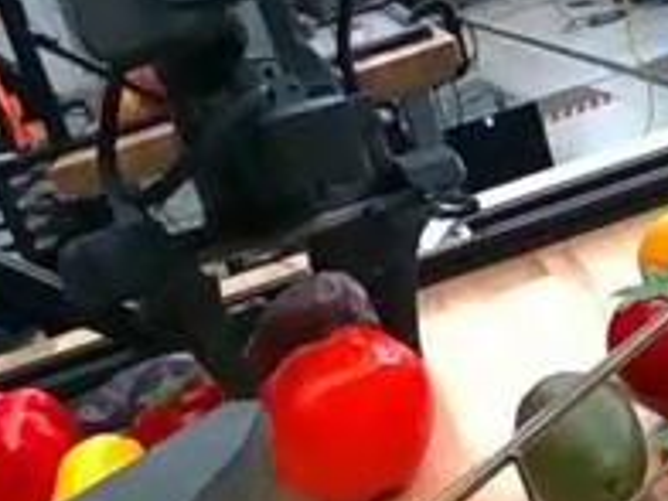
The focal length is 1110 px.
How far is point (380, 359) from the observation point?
50.0 centimetres

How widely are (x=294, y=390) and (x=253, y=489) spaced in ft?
1.321

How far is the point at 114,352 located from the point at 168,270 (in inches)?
12.52

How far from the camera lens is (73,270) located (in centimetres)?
48.4

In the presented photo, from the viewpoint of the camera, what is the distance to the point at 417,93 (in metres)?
2.036

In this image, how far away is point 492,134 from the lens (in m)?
2.507

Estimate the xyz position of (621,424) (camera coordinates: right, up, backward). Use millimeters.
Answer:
(113, -68, -422)

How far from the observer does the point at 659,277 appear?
0.491 m

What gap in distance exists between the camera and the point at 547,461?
0.432m

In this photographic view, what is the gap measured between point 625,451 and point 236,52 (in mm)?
240

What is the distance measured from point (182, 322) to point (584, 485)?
0.624 feet

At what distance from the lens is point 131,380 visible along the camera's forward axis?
0.651m

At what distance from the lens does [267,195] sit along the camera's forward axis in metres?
0.497

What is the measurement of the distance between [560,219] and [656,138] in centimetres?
14.9

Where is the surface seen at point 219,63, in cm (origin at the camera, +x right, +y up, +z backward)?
(-4.9, 8.2, -49.3)

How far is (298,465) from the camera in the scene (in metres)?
0.490

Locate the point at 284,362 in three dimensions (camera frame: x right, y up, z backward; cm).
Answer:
(-2.1, -5.2, -51.3)
